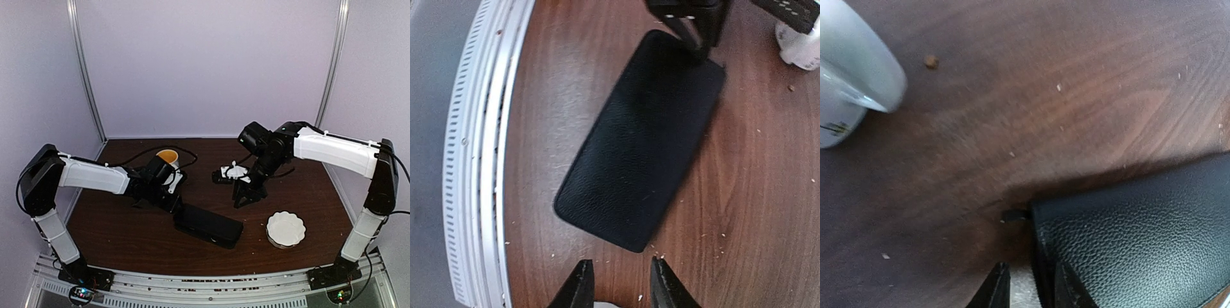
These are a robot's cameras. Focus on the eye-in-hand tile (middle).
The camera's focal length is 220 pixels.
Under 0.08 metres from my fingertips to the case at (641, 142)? no
